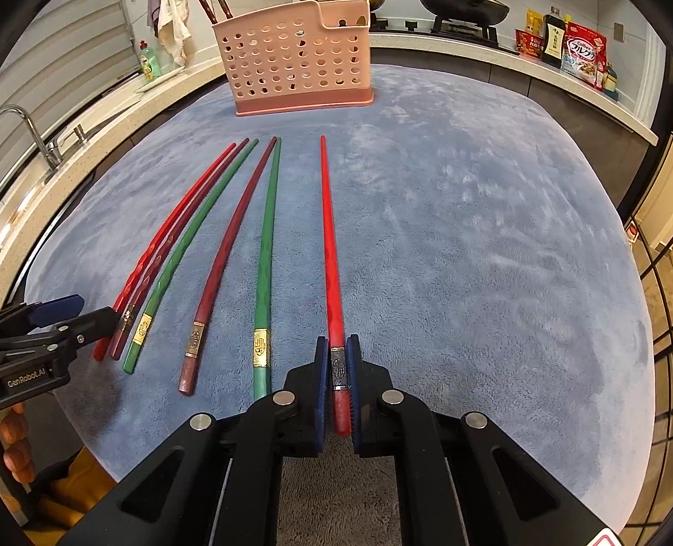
- the pink perforated utensil holder at (293, 61) depth: 23.6 cm
- pixel (476, 244) depth: 14.8 cm
- pixel (139, 436) depth: 9.8 cm
- pixel (431, 197) depth: 17.4 cm
- pixel (233, 244) depth: 16.7 cm
- pixel (259, 232) depth: 17.1 cm
